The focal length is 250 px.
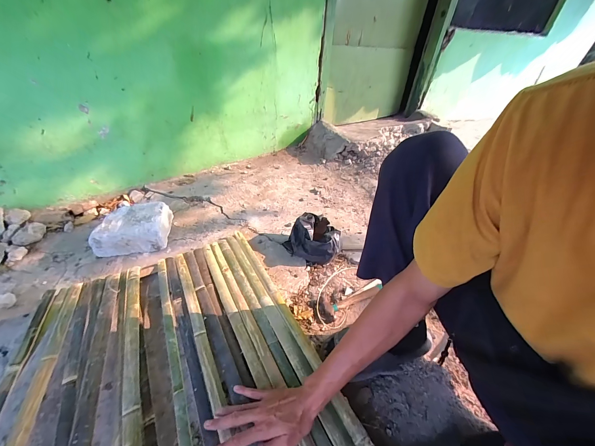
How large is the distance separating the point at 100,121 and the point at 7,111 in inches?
10.25

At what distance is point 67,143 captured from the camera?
40.01 inches

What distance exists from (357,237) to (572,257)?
81.3cm

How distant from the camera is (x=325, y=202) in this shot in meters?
1.21

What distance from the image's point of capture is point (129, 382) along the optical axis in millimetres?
533

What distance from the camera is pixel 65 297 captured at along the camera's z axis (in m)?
0.72

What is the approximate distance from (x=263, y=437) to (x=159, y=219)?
0.76m

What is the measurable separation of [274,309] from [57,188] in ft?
3.65

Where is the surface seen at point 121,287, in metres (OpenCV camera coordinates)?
(-0.530, 0.193, 0.754)

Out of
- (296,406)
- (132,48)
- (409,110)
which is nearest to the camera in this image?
(296,406)

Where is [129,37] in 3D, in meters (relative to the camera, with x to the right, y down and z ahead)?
(-0.624, -0.692, 0.935)

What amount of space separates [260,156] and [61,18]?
0.91m

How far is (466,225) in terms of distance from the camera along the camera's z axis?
272mm

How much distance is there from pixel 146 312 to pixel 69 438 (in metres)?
0.30

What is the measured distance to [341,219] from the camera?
3.612 feet

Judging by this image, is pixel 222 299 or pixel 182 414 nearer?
pixel 182 414

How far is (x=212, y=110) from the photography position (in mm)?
1222

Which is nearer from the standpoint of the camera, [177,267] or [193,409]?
[193,409]

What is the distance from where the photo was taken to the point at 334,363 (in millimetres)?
448

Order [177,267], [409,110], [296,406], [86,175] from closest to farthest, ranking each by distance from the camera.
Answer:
[296,406] < [177,267] < [86,175] < [409,110]

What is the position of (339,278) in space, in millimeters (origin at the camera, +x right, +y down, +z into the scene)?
(143, 189, 853)

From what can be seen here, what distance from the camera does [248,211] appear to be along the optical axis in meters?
1.10

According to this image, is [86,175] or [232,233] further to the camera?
[86,175]
